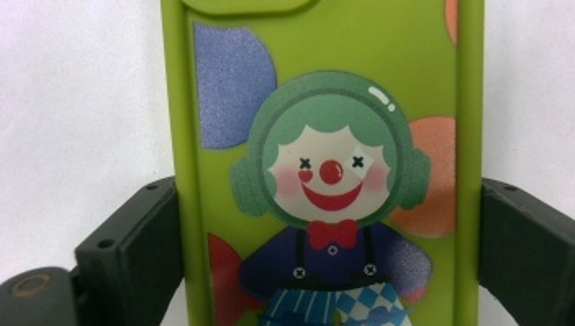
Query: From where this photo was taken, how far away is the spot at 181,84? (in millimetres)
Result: 75 mm
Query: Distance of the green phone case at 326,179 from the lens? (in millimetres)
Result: 76 mm
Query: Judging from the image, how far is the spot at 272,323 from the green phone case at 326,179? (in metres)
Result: 0.036 m
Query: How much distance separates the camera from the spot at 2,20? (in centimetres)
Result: 9.7 cm
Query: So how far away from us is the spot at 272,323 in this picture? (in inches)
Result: 3.2 in
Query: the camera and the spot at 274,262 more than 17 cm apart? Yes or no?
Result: No
